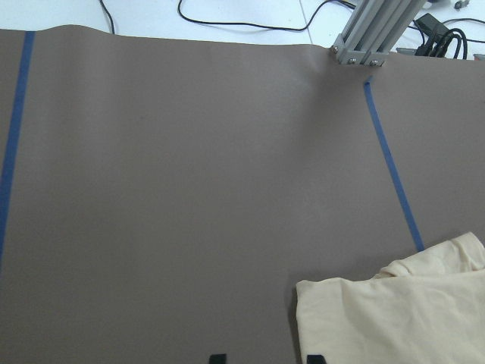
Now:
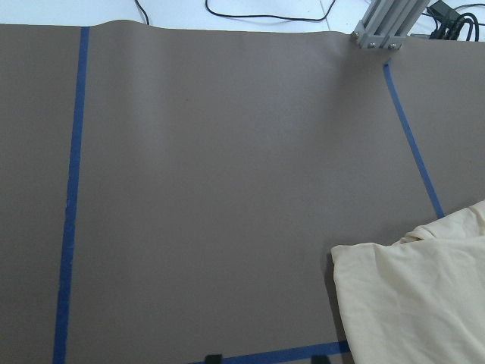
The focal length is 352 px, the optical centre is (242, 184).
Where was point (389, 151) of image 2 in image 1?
[364, 176]
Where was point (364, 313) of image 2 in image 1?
[328, 361]
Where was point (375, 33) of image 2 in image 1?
[355, 48]
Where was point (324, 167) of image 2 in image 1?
[293, 194]
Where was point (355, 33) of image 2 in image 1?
[334, 48]
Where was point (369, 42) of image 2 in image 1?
[349, 58]
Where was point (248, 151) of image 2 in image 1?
[210, 174]
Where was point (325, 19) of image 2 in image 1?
[307, 29]
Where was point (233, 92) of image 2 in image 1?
[197, 108]
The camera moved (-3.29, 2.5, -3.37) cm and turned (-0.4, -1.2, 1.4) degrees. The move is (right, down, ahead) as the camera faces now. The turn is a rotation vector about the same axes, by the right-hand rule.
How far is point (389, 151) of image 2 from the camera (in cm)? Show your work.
In image 1: (364, 176)
Lens distortion: small
With the camera's turn undone = (364, 176) rotated by (0.4, 1.2, -1.4) degrees = (372, 170)
Parallax in y = 170 - 151 = 19 px
Pixels from centre = 170 - 184 = -14 px
Depth = (focal length * move down - pixels from centre * move ahead) / parallax = (352 * 2.5 - (-14) * (-3.37)) / 19 = (880 - 47.18) / 19 = 832.82 / 19 = 43.8 cm
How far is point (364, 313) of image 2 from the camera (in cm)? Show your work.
In image 1: (328, 361)
Lens distortion: small
With the camera's turn undone = (328, 361) rotated by (0.4, 1.2, -1.4) degrees = (340, 357)
Parallax in y = 357 - 313 = 44 px
Pixels from centre = 357 - 184 = 173 px
Depth = (focal length * move down - pixels from centre * move ahead) / parallax = (352 * 2.5 - 173 * (-3.37)) / 44 = (880 - (-583.01)) / 44 = 1463.01 / 44 = 33.3 cm
